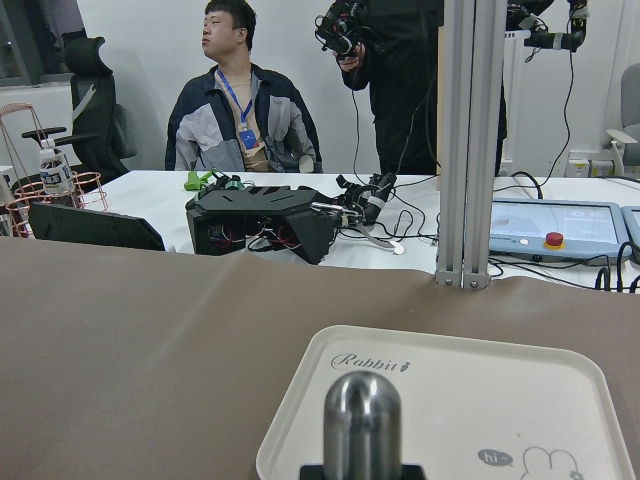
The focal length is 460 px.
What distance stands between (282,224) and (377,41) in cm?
74.2

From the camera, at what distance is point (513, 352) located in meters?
0.51

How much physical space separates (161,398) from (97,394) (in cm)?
8.0

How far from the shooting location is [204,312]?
0.64 m

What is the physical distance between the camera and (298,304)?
0.64m

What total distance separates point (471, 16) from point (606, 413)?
409 mm

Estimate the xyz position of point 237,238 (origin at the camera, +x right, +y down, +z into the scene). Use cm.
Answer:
(-18.1, 0.0, 100.2)

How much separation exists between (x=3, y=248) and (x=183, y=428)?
68.2cm

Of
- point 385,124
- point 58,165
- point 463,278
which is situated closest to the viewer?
point 463,278

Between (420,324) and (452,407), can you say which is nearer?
(452,407)

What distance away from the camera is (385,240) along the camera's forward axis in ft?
3.29

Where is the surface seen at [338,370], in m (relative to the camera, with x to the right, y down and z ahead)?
(0.019, 0.147, 0.514)

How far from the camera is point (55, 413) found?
1.642 ft

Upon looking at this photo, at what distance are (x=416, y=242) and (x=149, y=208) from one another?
772mm

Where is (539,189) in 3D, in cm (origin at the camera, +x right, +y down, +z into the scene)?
(52.6, -11.8, 111.4)

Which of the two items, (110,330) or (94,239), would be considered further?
(94,239)

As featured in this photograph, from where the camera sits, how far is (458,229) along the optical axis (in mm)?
592

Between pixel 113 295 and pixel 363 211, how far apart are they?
1.638 feet

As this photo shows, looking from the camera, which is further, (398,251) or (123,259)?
(398,251)

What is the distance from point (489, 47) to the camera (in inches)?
19.12

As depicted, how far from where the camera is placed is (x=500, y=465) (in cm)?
39.4

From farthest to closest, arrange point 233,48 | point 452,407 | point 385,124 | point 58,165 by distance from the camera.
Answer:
point 233,48 > point 385,124 > point 58,165 > point 452,407

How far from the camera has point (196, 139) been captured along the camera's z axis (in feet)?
6.23
